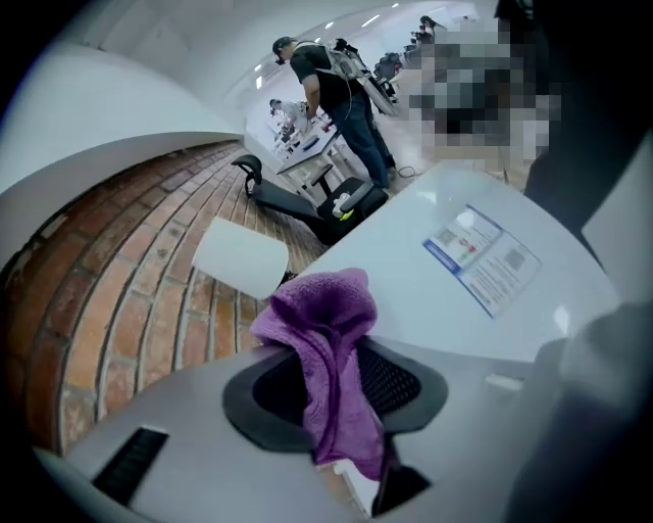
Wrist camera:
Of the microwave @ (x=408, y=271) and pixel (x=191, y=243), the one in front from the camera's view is the microwave @ (x=408, y=271).
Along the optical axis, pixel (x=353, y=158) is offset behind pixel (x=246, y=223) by 61.7 in.
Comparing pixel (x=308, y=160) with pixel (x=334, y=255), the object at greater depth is pixel (x=308, y=160).
